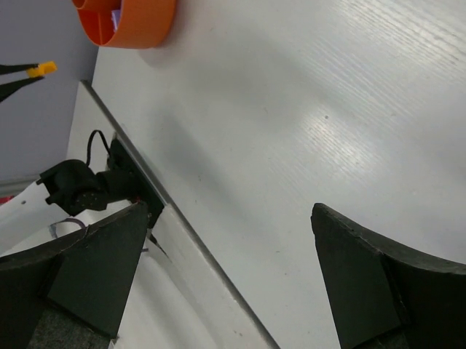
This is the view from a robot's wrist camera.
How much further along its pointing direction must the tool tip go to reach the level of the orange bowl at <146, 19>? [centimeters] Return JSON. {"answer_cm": 32.1}
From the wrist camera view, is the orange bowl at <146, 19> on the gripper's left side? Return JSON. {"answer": true}
